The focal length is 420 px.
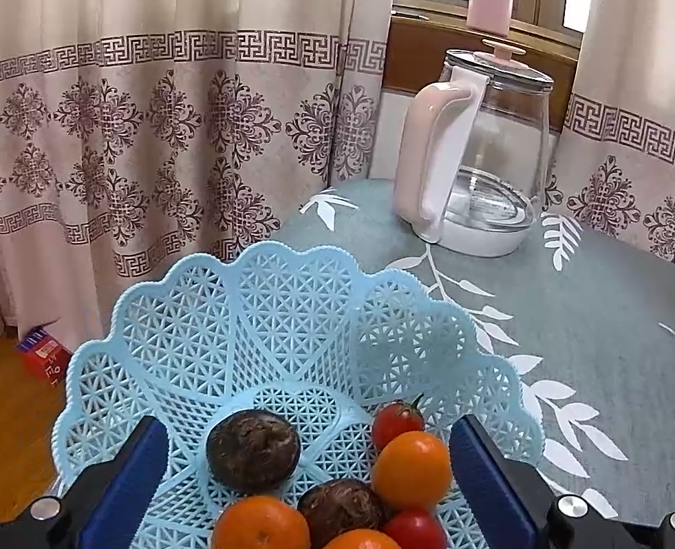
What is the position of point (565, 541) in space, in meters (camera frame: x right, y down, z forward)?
(0.045, 0.049, 0.060)

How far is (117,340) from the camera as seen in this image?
17.3cm

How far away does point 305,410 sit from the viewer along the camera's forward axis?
0.220 metres

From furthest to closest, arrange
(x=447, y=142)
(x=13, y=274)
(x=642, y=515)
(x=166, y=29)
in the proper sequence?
(x=13, y=274) > (x=166, y=29) > (x=447, y=142) > (x=642, y=515)

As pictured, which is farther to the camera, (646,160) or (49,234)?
(49,234)

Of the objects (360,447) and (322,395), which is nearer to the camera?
(360,447)

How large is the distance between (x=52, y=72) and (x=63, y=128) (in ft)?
0.415

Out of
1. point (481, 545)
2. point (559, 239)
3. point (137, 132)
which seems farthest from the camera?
point (137, 132)

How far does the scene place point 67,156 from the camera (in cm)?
74.5

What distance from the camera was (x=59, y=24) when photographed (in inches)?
23.48

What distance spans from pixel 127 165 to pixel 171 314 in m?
0.561

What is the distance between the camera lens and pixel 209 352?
21.7cm

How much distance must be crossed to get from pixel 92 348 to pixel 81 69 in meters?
0.816

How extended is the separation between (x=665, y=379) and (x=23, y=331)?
4.783ft

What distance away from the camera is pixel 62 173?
2.506 feet

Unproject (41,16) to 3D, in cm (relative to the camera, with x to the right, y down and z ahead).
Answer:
(-56.9, -53.7, 57.4)

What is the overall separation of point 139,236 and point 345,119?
1.399 ft

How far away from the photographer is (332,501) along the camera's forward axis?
161 millimetres

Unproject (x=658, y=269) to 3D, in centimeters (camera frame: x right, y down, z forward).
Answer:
(42.6, -1.7, 44.2)

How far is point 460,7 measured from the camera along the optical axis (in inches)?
23.93

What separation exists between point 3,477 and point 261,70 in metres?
1.115

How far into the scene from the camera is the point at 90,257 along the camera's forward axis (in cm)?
86.8
